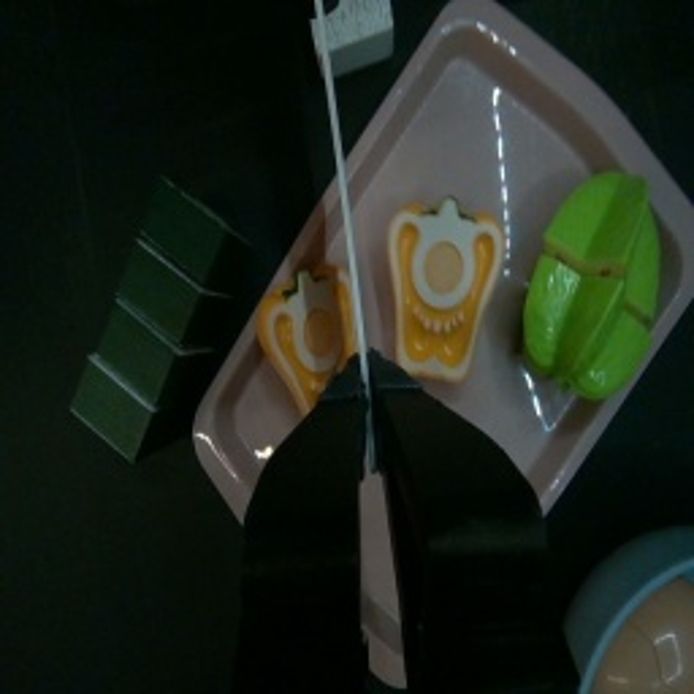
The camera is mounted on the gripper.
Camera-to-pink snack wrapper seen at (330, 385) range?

Not in this picture.

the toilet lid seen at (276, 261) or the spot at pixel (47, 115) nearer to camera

Not in the image.

Give the pixel coordinates of any yellow halves.

(440, 277)

Depth reading at the spot at pixel (516, 394)?

About 21.1 centimetres.

